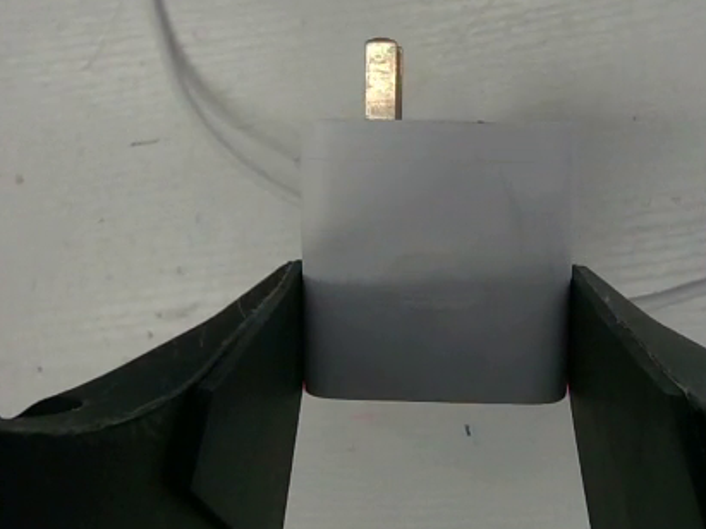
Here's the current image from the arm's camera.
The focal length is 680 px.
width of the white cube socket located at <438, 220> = 5 centimetres
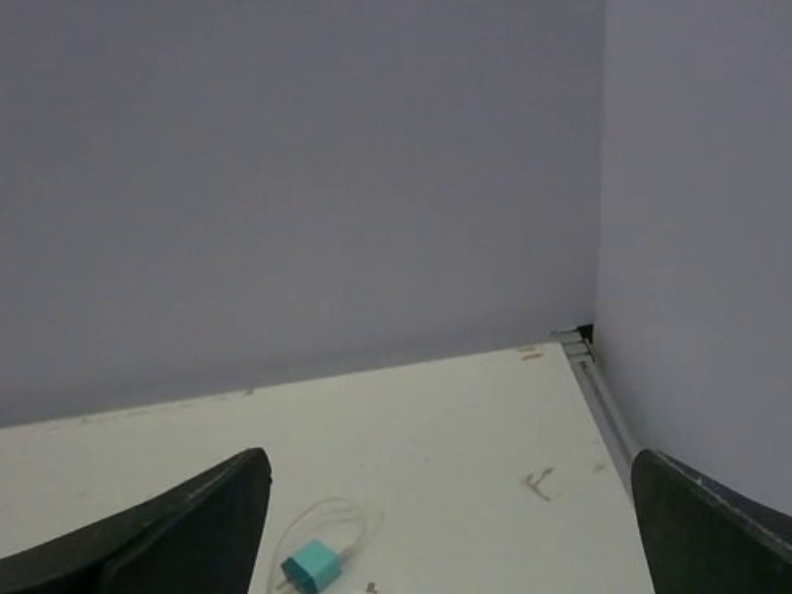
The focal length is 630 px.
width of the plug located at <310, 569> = 4 centimetres
